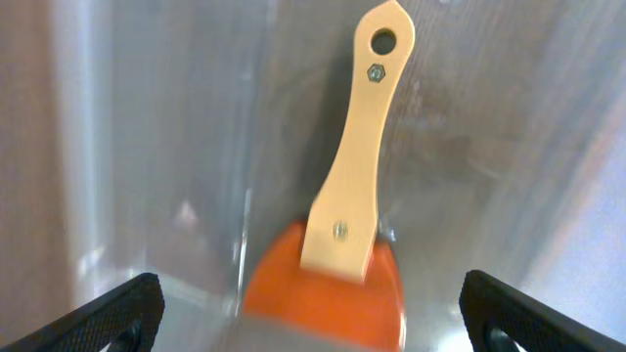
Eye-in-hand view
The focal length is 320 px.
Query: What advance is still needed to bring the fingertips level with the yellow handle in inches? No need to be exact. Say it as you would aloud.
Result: two inches
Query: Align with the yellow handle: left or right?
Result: right
